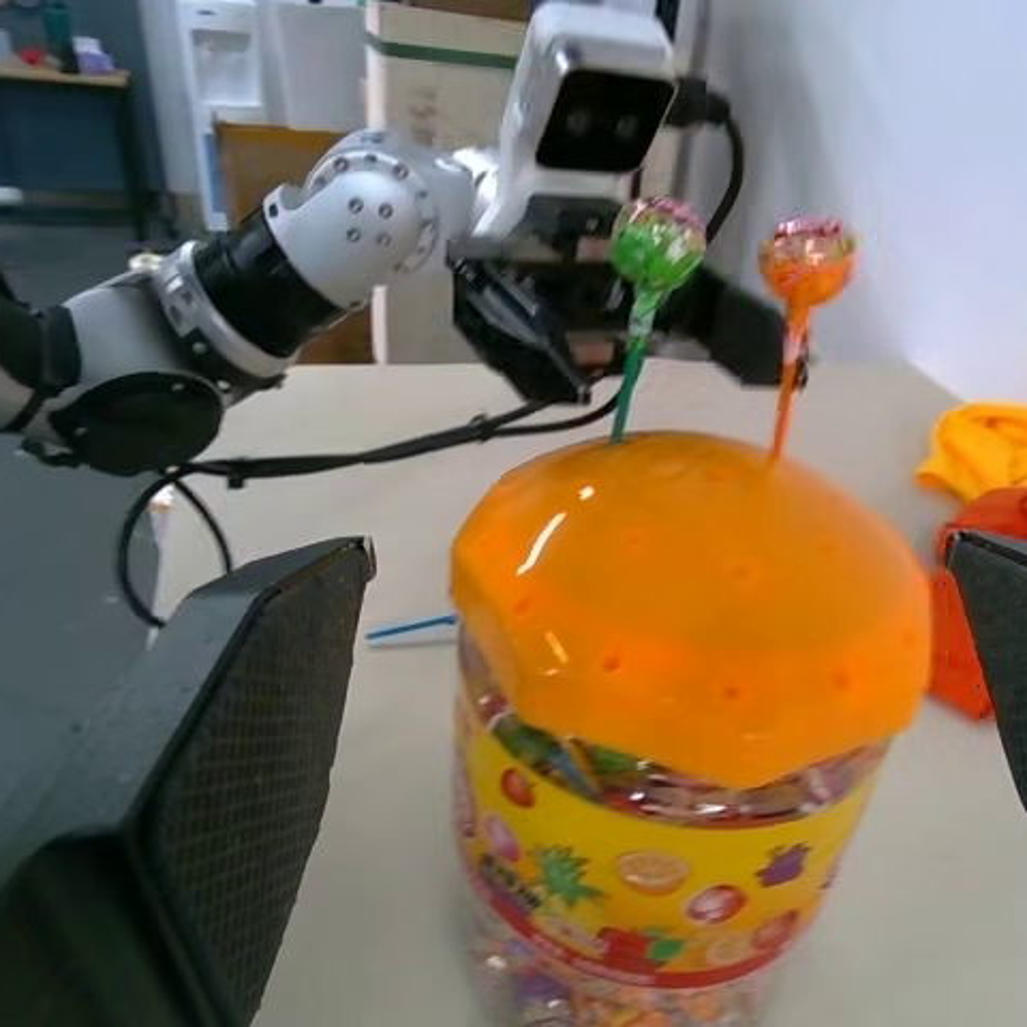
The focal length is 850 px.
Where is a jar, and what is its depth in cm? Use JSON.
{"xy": [692, 642], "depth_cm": 20.6}
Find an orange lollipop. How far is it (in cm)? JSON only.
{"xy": [811, 255], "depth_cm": 23.4}
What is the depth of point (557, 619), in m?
0.211
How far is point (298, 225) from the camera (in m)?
0.339
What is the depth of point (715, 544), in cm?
22.6
